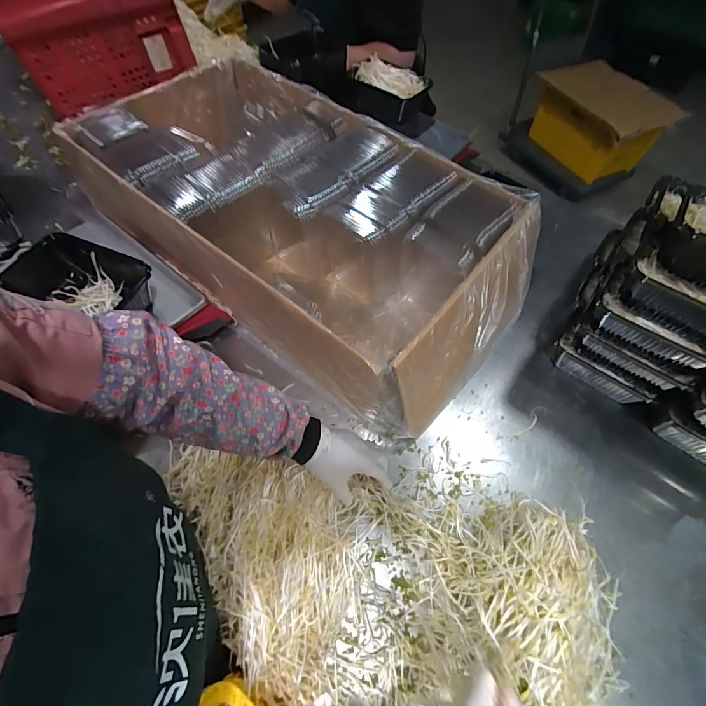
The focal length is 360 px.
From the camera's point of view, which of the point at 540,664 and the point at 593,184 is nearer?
the point at 540,664

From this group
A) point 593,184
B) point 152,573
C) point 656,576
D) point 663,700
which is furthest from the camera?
point 593,184

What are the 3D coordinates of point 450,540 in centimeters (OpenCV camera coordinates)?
(13.7, 26.3, 51.1)

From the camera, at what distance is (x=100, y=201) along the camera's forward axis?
2.201 feet

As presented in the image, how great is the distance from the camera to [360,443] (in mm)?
502

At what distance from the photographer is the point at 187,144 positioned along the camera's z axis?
648 mm

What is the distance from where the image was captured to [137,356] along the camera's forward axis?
13.31 inches

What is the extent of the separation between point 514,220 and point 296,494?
527 mm

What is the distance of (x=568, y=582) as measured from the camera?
427mm

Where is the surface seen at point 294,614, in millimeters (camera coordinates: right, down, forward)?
(-70, 309, 431)

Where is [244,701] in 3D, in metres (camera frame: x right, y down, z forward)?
(-0.108, 0.347, 0.363)

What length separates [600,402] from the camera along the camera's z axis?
64.2 cm

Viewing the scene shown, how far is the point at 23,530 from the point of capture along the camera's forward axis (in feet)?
0.683

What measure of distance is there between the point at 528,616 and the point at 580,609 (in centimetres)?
5.7

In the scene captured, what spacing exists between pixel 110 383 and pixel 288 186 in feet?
1.476

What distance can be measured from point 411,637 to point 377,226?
56.8 cm

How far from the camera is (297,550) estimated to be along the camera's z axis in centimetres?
46.7

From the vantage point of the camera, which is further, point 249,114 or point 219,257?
point 249,114

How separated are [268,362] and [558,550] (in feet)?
1.668

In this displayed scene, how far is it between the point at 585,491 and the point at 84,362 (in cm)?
65.8

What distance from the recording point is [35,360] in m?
0.262

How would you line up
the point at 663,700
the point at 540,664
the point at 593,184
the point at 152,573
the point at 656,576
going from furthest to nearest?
the point at 593,184 > the point at 656,576 > the point at 663,700 > the point at 540,664 > the point at 152,573
